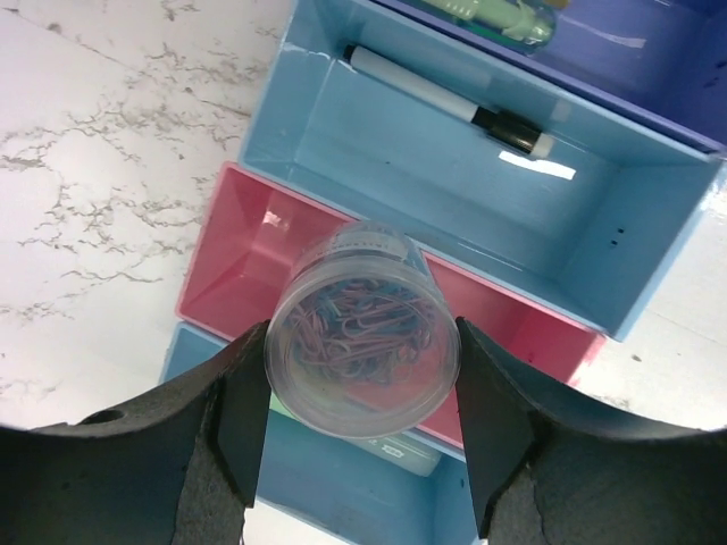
point [90, 152] camera depth: 26.2 centimetres.
sensor-to-point [678, 177] distance: 17.3 centimetres.
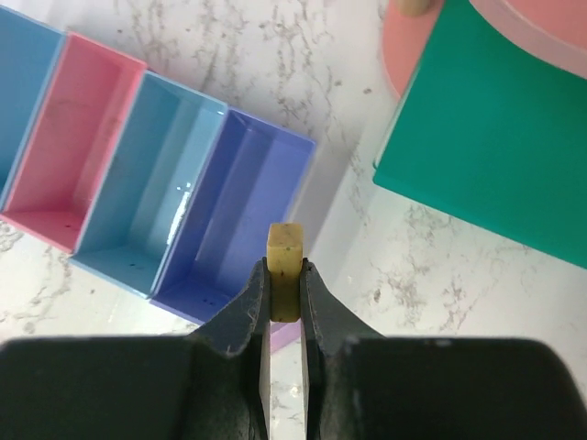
point [478, 150] camera depth: 29.0 centimetres.
sensor-to-point [409, 210] distance: 33.3 centimetres.
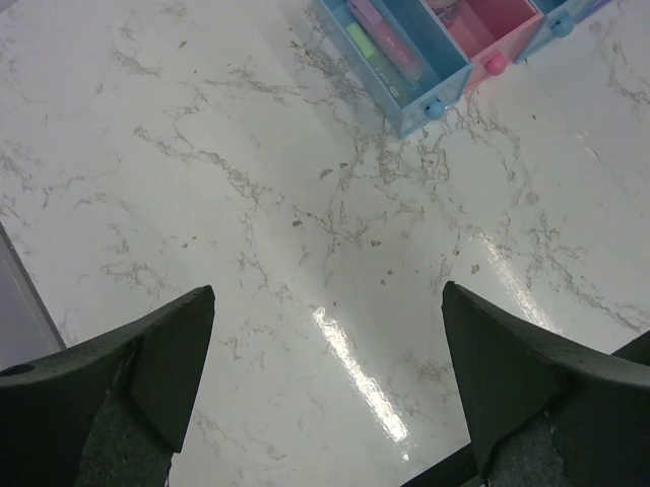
point [531, 175] camera depth: 40.7 centimetres.
sensor-to-point [272, 326] distance: 41.8 centimetres.
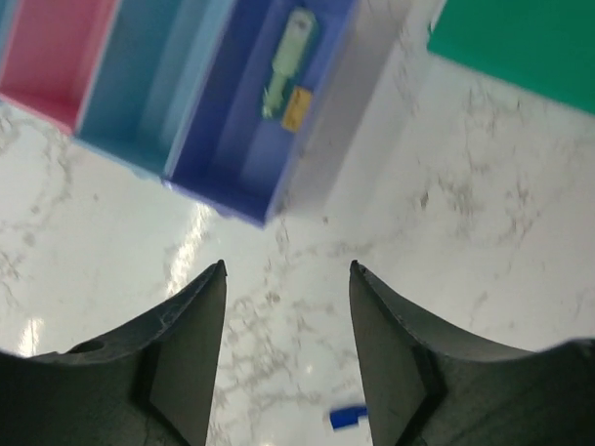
point [297, 334] camera depth: 33.6 centimetres.
sensor-to-point [492, 141] distance: 29.4 centimetres.
